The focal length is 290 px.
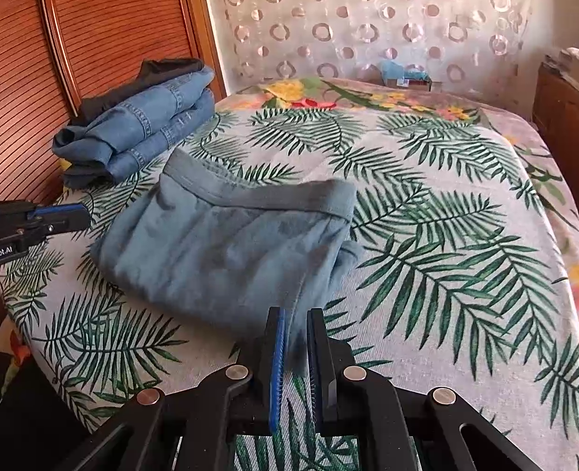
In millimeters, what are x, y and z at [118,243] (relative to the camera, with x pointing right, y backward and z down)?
(-145, -220, 5)

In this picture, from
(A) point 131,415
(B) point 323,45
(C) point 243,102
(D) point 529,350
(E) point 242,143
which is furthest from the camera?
(B) point 323,45

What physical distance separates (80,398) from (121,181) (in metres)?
0.299

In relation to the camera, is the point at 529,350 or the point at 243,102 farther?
the point at 243,102

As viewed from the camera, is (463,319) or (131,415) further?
(463,319)

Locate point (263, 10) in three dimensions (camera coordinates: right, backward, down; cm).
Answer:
(-19.5, -167.8, -165.5)

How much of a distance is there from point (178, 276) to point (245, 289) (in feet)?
0.184

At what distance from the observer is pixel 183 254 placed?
209 mm

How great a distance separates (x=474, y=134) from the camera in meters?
0.340

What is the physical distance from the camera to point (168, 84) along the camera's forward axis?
1.232ft

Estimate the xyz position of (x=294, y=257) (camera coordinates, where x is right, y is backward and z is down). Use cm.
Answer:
(0.3, -18.5, 1.4)

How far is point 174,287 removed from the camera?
7.51 inches

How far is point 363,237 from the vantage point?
0.223 m

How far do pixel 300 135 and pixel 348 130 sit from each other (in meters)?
0.065

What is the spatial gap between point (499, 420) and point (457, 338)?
2.39 inches

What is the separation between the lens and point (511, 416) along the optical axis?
0.105m

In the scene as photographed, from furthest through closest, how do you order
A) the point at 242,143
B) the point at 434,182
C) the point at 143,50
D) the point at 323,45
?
the point at 323,45 > the point at 143,50 > the point at 242,143 > the point at 434,182

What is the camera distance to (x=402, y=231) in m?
0.221

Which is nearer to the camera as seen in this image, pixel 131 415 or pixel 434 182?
pixel 131 415

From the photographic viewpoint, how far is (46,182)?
683 millimetres

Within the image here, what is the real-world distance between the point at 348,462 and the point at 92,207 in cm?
40.1

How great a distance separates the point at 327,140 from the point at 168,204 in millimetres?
212

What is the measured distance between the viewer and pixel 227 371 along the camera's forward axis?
77 mm
